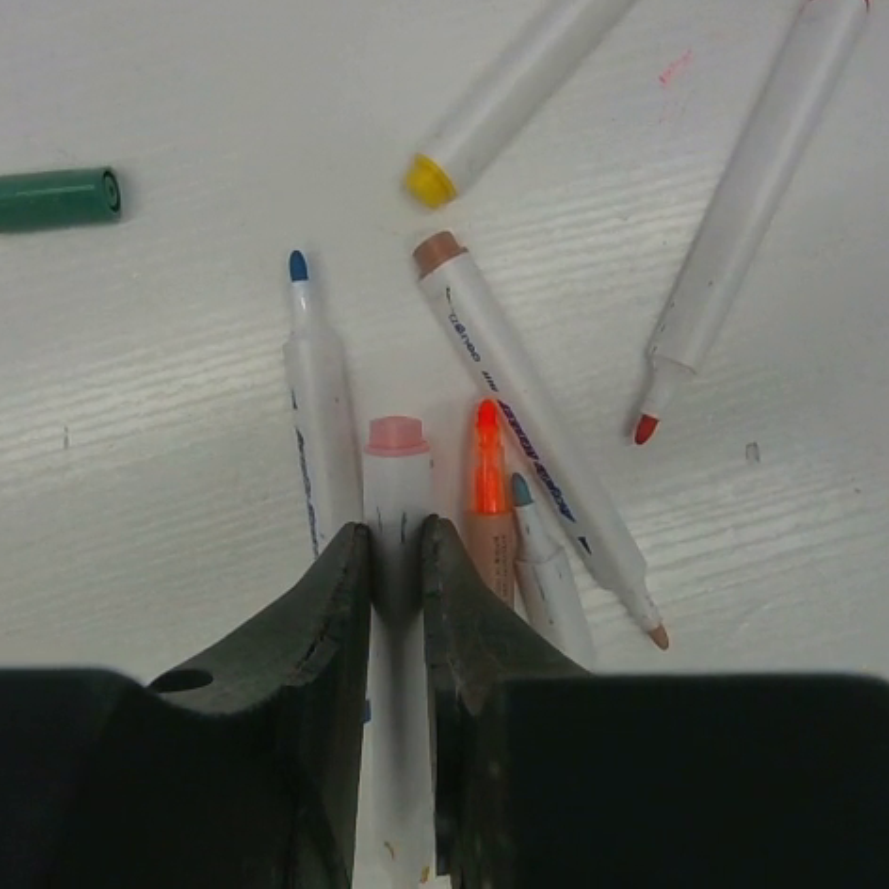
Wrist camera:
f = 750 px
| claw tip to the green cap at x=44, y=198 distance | 4.3in. |
